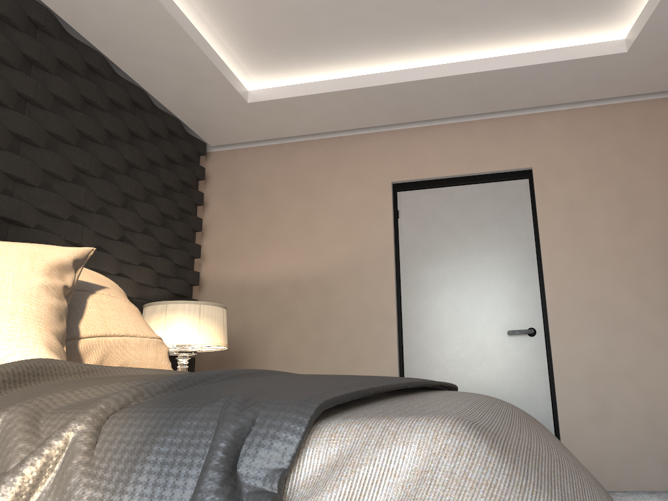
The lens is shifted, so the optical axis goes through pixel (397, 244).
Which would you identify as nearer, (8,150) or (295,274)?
(8,150)

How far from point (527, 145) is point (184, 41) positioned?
2295 millimetres

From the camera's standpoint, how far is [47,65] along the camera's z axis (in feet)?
9.18

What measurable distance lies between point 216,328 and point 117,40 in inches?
64.8

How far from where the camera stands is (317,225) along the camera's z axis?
13.7 ft

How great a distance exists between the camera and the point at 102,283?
1670 millimetres

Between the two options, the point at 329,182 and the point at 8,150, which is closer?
the point at 8,150

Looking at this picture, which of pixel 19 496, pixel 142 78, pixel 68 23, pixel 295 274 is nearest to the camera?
pixel 19 496

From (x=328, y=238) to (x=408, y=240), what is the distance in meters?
0.58

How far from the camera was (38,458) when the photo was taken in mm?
510

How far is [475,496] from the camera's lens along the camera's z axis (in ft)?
1.47

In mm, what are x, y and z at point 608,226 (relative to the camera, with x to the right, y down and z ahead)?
(1393, -119, 3785)

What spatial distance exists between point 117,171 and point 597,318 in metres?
3.04

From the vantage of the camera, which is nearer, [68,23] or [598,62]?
[68,23]

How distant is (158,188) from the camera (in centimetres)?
366

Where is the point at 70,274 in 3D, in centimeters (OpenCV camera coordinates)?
(-79, 7, 139)

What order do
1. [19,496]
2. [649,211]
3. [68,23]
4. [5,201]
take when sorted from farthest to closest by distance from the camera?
[649,211] > [68,23] > [5,201] > [19,496]

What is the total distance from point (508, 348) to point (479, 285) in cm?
46

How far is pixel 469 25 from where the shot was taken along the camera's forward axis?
3375 millimetres

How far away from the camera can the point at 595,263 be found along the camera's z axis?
374 centimetres

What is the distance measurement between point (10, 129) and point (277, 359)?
2.14 metres

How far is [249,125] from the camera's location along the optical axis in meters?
4.11

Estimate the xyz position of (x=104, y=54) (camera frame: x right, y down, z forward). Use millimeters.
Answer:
(-1641, -1069, 3222)
